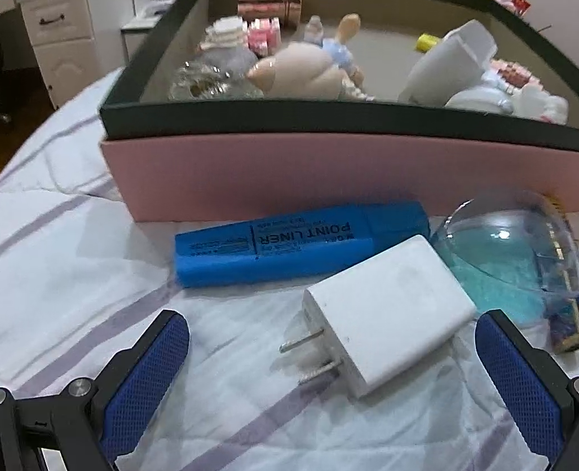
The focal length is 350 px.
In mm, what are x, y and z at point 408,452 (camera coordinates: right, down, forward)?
(37, 72, 94)

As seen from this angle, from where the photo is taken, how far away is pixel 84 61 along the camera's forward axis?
844mm

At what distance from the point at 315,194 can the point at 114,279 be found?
8.6 cm

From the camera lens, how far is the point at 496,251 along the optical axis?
128mm

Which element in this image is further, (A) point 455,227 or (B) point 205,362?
(A) point 455,227

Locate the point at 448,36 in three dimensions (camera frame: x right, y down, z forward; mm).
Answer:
(88, -113, 159)

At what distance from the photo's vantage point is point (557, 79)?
0.599 ft

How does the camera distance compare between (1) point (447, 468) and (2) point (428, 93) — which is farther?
(2) point (428, 93)

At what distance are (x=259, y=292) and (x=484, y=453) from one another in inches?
4.04

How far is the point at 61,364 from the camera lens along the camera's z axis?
0.336 feet

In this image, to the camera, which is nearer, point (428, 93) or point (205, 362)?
point (205, 362)

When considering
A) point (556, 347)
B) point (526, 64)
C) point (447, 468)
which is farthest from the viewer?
point (526, 64)

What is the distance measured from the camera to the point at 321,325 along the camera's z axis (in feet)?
0.36

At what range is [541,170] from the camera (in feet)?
0.41

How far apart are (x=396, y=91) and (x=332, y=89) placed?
0.08 metres

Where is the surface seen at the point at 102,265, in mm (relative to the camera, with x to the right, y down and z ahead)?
(-77, 13, 127)

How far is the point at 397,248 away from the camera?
4.64 inches

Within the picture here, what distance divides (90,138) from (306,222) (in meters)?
0.14

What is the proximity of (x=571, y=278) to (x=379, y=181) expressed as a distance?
0.318ft

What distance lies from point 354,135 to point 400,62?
6.54 inches

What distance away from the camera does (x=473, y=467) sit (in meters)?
0.09

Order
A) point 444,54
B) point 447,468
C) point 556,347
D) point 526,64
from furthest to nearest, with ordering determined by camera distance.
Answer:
point 526,64 → point 444,54 → point 556,347 → point 447,468

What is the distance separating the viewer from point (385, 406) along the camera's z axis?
10.3cm
